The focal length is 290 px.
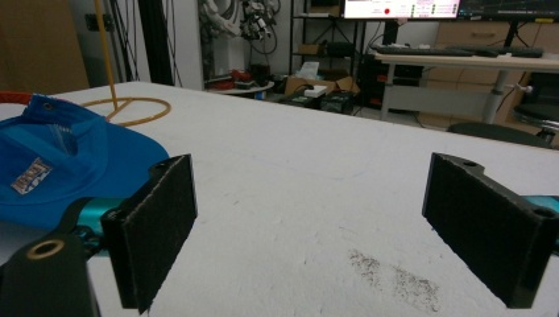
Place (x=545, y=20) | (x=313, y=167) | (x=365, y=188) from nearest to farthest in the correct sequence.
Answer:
(x=365, y=188), (x=313, y=167), (x=545, y=20)

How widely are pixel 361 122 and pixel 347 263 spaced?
0.287 m

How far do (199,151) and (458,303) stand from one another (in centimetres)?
26.7

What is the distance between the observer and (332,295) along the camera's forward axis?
0.156 meters

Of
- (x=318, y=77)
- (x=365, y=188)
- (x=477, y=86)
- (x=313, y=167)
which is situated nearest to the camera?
(x=365, y=188)

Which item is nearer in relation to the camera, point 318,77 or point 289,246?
point 289,246

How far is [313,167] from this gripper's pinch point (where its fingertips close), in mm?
182

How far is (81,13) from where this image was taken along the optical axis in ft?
5.595

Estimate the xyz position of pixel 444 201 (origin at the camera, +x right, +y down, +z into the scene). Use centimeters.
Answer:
(5.2, 1.4, 8.9)

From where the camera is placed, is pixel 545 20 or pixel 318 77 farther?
pixel 318 77

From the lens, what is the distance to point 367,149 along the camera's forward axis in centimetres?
33.6

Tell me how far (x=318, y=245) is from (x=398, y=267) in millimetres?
51

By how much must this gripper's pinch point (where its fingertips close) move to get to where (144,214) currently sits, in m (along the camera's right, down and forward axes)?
(-0.041, 0.007, -0.044)

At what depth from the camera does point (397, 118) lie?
260.7 cm

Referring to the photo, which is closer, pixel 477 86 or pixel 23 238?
pixel 23 238

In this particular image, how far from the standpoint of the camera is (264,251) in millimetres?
185

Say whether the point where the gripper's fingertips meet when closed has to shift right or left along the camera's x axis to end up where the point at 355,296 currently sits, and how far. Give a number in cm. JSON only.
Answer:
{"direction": "right", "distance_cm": 3.3}

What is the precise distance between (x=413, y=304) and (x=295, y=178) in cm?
14.4

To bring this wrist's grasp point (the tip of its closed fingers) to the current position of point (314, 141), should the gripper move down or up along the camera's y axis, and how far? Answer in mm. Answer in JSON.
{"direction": "up", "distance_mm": 26}

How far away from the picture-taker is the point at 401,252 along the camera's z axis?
0.186 metres

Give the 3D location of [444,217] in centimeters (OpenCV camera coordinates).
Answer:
(5.2, 1.9, 8.9)

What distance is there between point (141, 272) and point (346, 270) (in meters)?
0.135

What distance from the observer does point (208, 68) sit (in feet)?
9.288

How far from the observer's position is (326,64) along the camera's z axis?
10.371ft

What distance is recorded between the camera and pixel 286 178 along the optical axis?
272mm

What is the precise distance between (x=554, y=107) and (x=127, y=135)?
1.818 metres

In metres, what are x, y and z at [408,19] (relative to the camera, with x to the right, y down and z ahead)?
(0.694, -0.747, 1.533)
